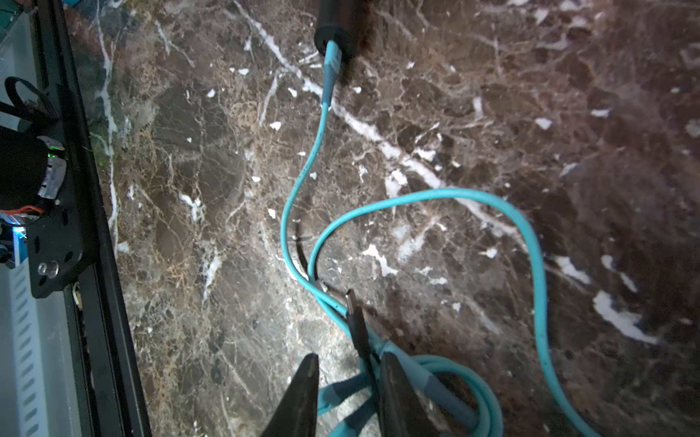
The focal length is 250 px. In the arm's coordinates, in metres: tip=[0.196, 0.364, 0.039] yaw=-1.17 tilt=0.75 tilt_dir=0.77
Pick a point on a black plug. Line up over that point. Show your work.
Black plug: at (350, 308)
Spot straight below the gripper: (358, 354)
Offset right in the picture ≈ -0.003 m
Offset up in the picture ≈ 0.018 m
Picture right, in the arm's axes = (cos(yaw), sin(yaw)) = (cos(-1.17), sin(-1.17)) = (0.390, -0.921)
Picture up, in the arm's axes = (-sin(yaw), cos(yaw)) = (0.921, 0.390)
Move = offset right × picture right + offset up × picture up = -0.003 × (0.390, -0.921) + 0.018 × (0.921, 0.390) = (0.015, 0.010) m
Target = tip + move = (0.196, 0.364) + (0.015, 0.010) = (0.211, 0.374) m
Length of the move = √(0.015² + 0.010²) = 0.018 m
Lined up already (within 0.02 m)? 0.018 < 0.02, so yes
